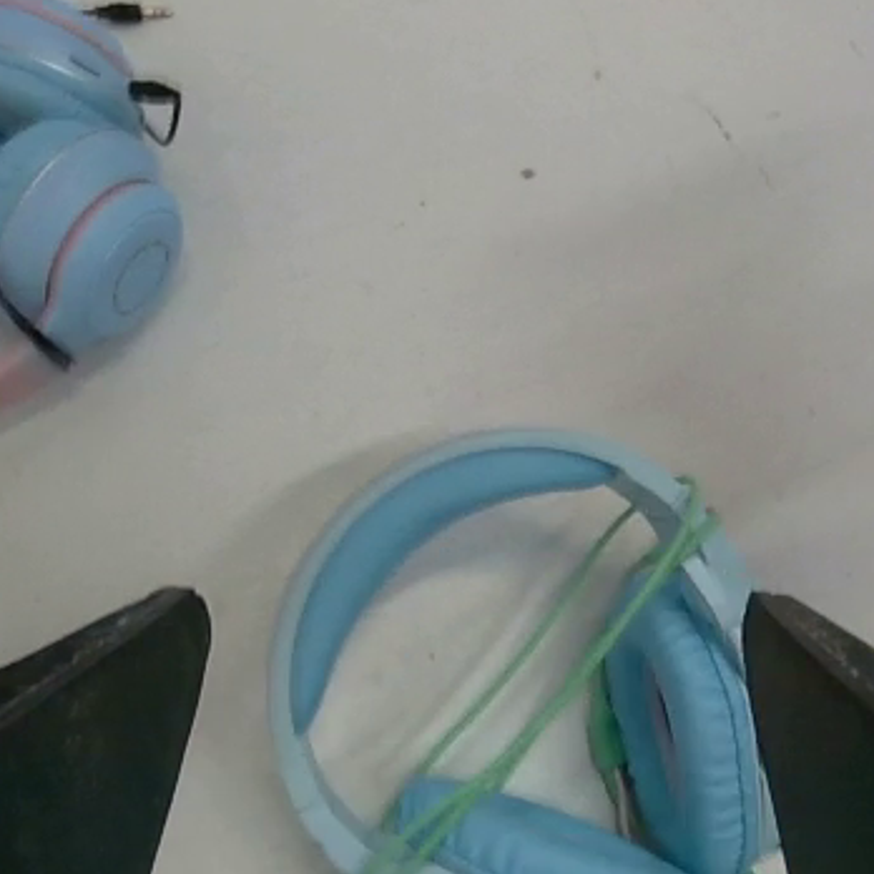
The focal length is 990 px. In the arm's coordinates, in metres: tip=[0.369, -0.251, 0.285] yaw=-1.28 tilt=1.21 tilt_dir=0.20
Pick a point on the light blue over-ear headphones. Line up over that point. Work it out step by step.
Light blue over-ear headphones: pixel (76, 227)
Going straight down, the gripper lands at: (352, 742)
Error right in the image ~ -0.113 m
Error up in the image ~ 0.171 m
Image right, in the arm's axes = (cos(yaw), sin(yaw)) = (cos(-1.28), sin(-1.28)) = (0.287, -0.958)
Image up, in the arm's axes = (-sin(yaw), cos(yaw)) = (0.958, 0.287)
Move = error right * image right + error up * image up = -0.113 * (0.287, -0.958) + 0.171 * (0.958, 0.287) = (0.131, 0.157) m
Goal = tip + move = (0.369, -0.251) + (0.131, 0.157) = (0.500, -0.094) m
Length of the move = sqrt(0.131**2 + 0.157**2) = 0.204 m
Already lined up (within 0.02 m)? 0.204 >= 0.02, so no
